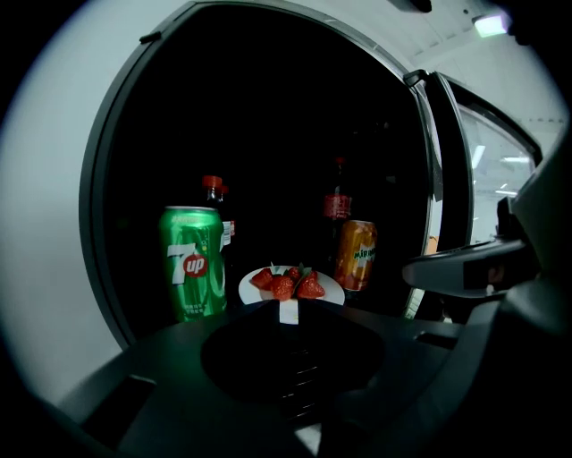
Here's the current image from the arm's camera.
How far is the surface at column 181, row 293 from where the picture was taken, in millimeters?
~92mm.

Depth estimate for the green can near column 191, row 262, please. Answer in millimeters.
~93mm.

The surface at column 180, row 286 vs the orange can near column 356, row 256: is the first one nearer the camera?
Yep.

